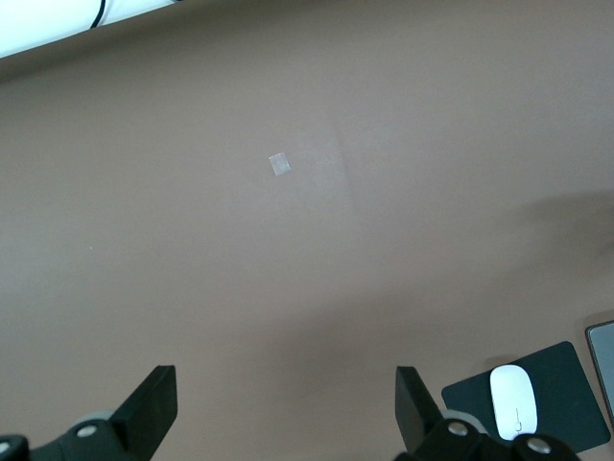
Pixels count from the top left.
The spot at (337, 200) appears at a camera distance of 0.560 meters.
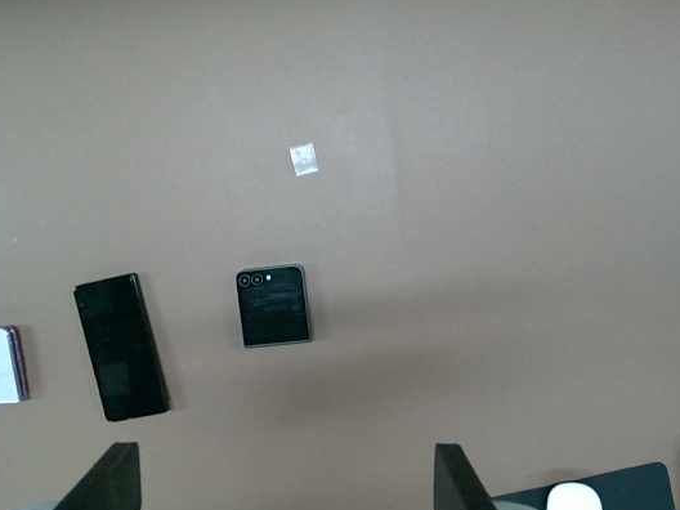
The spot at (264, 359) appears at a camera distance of 0.538 meters.
